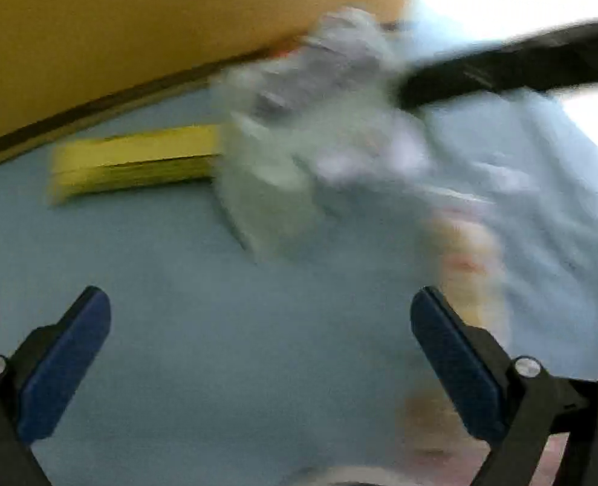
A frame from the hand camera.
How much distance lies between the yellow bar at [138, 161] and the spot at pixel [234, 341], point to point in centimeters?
around 8.2 centimetres
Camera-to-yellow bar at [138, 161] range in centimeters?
around 14.1 centimetres
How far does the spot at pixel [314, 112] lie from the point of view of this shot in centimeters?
around 13.4 centimetres
